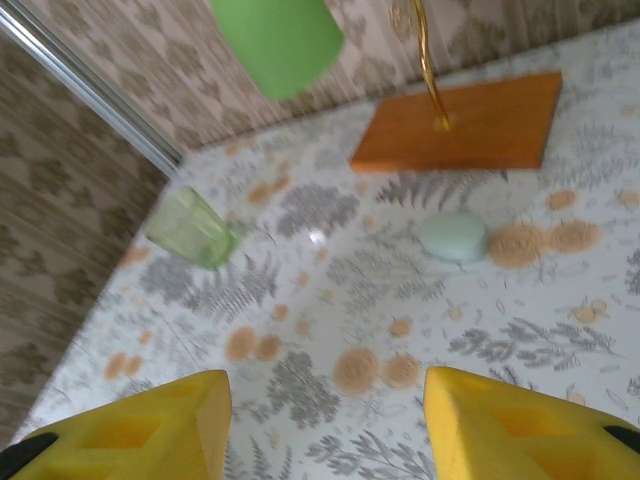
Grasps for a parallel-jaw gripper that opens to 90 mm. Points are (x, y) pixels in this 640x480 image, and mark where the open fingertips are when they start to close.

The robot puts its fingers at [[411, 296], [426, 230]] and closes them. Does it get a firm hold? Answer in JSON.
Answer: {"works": false, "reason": "slips"}

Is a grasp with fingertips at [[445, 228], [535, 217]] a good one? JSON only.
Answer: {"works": false, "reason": "finger_hits_object"}

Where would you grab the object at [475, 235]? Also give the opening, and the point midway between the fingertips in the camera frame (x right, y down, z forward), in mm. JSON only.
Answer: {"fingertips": [[419, 256], [488, 220]], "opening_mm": 69, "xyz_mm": [119, -1, 355]}

